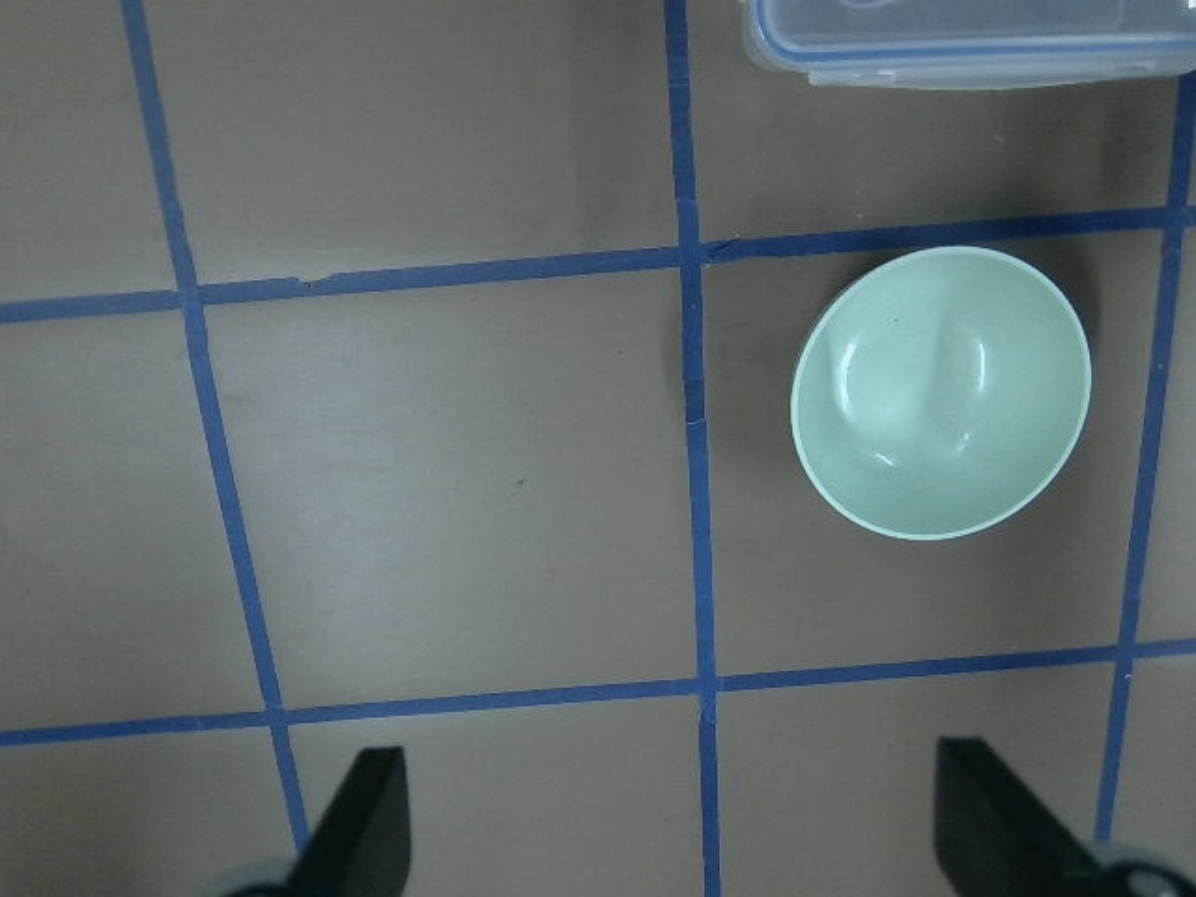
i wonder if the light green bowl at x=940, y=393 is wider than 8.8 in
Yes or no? no
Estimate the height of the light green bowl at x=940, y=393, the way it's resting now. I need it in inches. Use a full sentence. In this pose, the height of the light green bowl at x=940, y=393 is 2.1 in.
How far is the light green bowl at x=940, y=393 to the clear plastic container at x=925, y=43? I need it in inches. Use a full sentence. The distance from the light green bowl at x=940, y=393 to the clear plastic container at x=925, y=43 is 6.9 in.
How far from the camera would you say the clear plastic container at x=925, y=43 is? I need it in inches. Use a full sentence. The depth at the clear plastic container at x=925, y=43 is 12.9 in.
